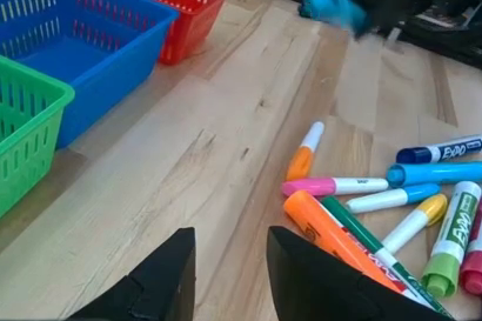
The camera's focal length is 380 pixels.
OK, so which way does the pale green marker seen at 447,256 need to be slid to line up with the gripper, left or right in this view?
left

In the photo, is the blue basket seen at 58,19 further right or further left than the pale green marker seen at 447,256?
left

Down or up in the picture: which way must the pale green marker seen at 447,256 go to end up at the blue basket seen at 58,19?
up

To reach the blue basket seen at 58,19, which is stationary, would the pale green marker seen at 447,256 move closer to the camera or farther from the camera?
farther

